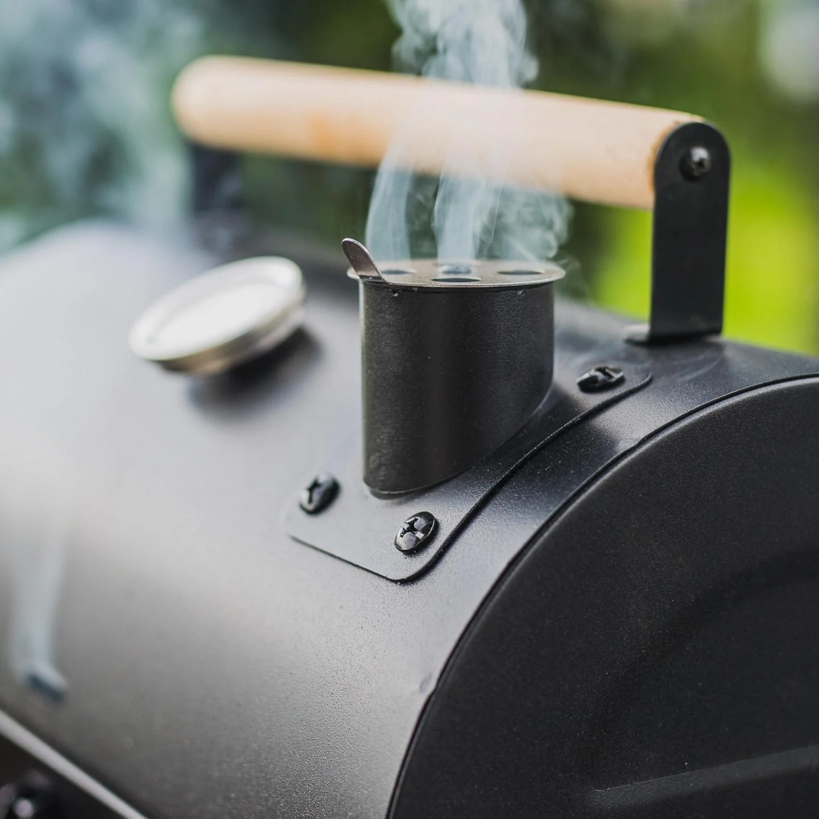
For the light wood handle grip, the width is 1.1 inches.
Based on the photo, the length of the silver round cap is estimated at 2.4 inches.
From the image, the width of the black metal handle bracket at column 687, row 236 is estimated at 0.8 inches.
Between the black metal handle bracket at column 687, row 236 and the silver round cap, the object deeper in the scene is the silver round cap.
